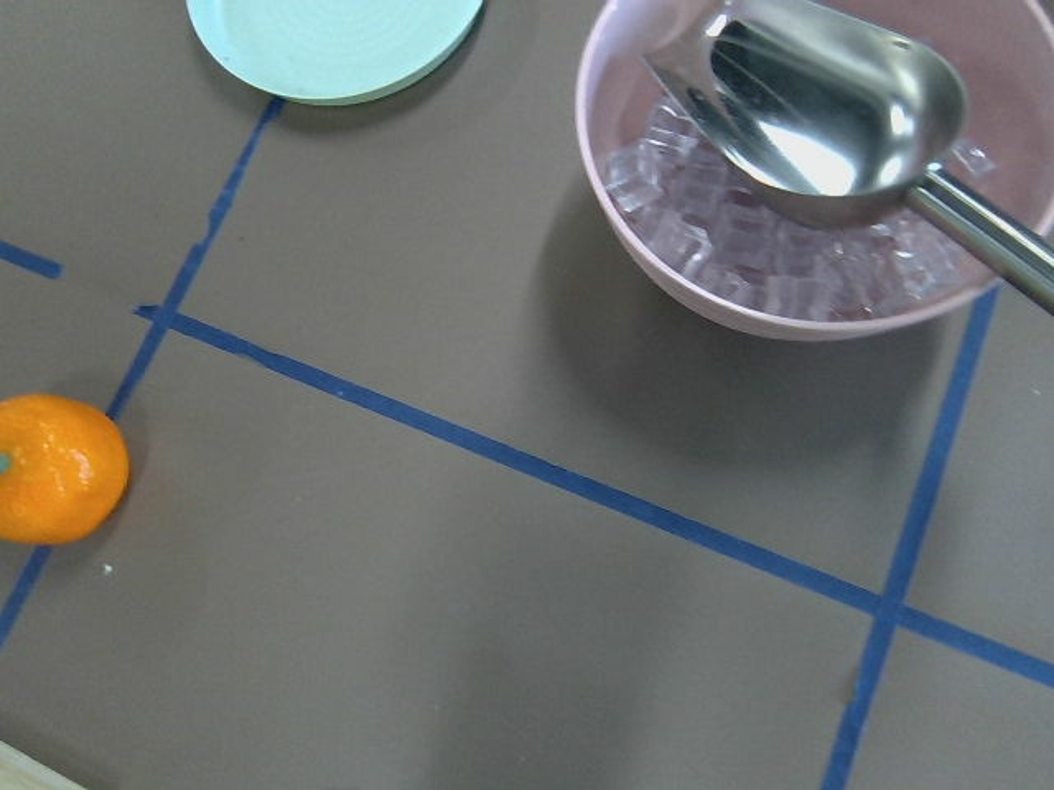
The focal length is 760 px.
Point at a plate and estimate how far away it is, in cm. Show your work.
Position in the image: (305, 50)
Opposite edges: (209, 52), (450, 52)
Apparent size = 450 − 209 = 241 px
Real size ≈ 14.4 cm
Depth = focal length × real size ÷ apparent size = 760 × 14.4 ÷ 241 = 45.4 cm
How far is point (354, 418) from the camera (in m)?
0.403
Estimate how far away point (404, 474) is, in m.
0.395
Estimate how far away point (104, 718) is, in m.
0.383
